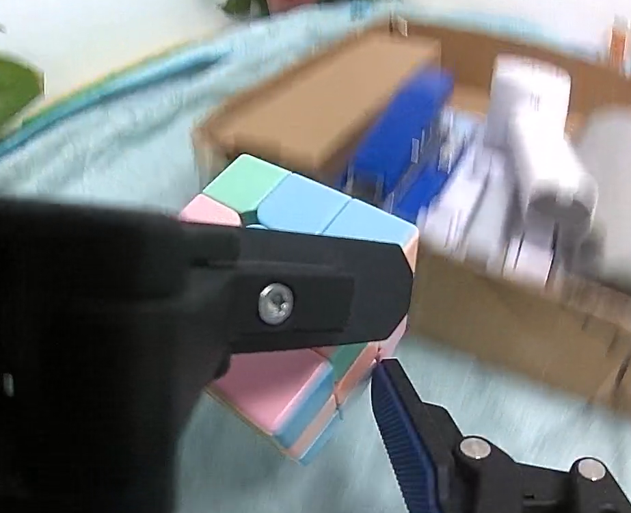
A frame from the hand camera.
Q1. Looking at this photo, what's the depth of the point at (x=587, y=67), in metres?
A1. About 0.327 m from the camera.

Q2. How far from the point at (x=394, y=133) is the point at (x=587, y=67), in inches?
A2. They're about 11.4 in apart.

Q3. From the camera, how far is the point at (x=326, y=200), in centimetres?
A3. Close to 11.7 cm.

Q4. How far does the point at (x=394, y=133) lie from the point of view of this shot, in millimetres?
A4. I'd say 217 mm.

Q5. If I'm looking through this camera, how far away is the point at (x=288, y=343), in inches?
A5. I'd estimate 3.0 in.

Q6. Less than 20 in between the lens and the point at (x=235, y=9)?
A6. no

